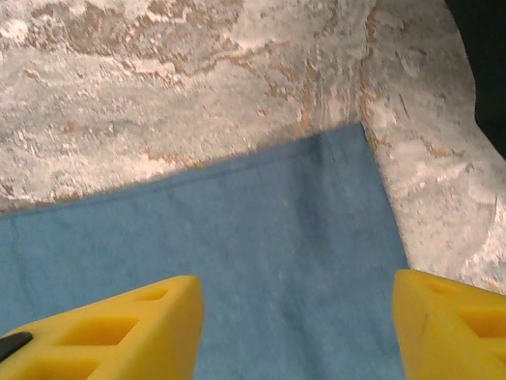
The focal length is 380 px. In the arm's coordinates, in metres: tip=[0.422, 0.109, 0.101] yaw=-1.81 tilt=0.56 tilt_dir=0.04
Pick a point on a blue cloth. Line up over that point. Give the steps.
Blue cloth: at (286, 232)
Where the gripper would land: (327, 241)
Gap right in the picture ≈ -0.018 m
Gap up in the picture ≈ 0.004 m
Picture right, in the arm's axes = (cos(yaw), sin(yaw)) = (cos(-1.81), sin(-1.81)) = (-0.237, -0.972)
Picture up, in the arm's axes = (-sin(yaw), cos(yaw)) = (0.972, -0.237)
Move = gap right × picture right + gap up × picture up = -0.018 × (-0.237, -0.972) + 0.004 × (0.972, -0.237) = (0.008, 0.017) m
New position = tip + move = (0.422, 0.109) + (0.008, 0.017) = (0.430, 0.126) m
Length of the move = √(0.008² + 0.017²) = 0.019 m
Already lined up (within 0.02 m)? 0.019 < 0.02, so yes
